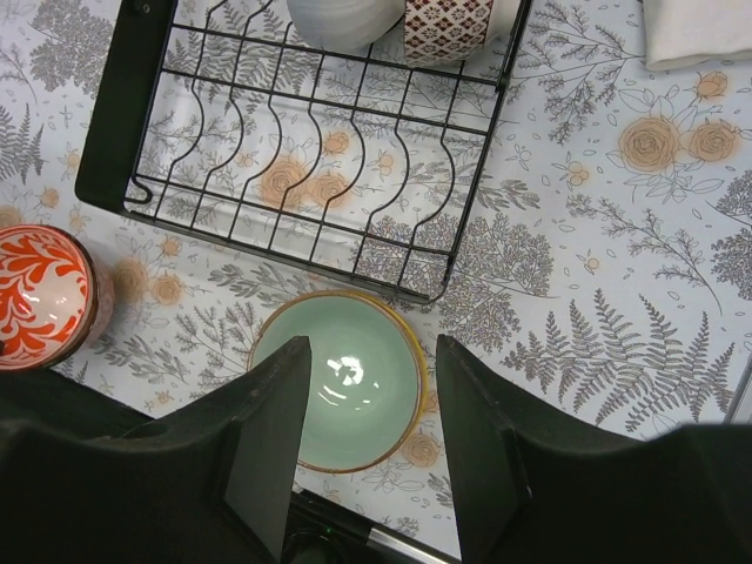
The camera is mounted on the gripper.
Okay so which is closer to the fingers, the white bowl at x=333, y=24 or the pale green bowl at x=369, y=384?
the pale green bowl

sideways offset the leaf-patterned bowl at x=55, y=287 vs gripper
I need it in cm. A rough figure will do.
left 28 cm

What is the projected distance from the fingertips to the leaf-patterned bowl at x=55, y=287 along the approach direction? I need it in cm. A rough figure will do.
18 cm

